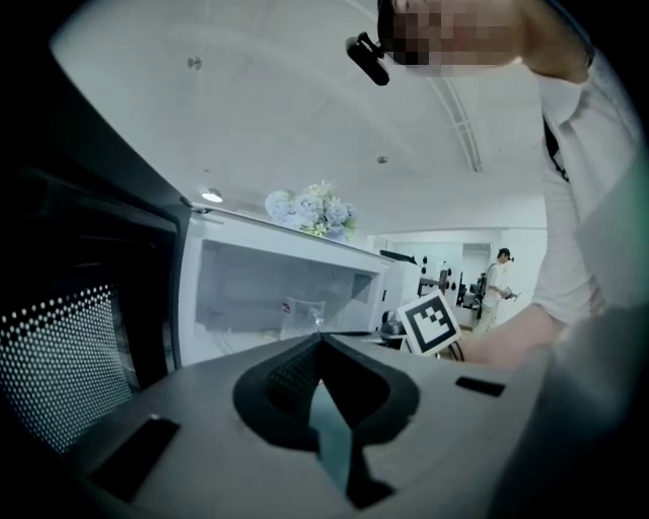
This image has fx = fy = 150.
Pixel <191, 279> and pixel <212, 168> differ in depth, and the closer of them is pixel <191, 279>.
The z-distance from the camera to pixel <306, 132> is 2.76 m.
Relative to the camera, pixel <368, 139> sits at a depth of 2.68 m.
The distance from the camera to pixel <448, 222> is 2.77 m.
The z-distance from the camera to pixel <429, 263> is 4.71 m.
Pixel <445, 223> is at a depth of 2.82 m.
